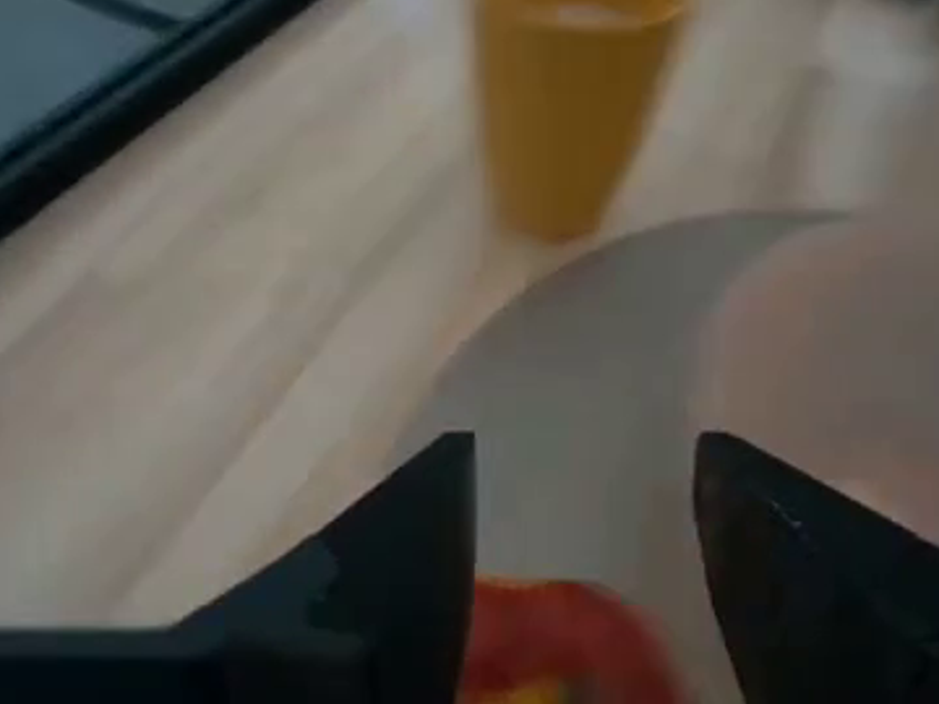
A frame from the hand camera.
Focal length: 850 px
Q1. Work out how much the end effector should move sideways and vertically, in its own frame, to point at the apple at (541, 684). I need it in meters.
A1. Move 0.007 m left and 0.052 m down.

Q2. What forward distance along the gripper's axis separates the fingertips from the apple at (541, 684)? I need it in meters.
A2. It's 0.020 m.

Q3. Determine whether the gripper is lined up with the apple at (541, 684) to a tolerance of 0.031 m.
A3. No.

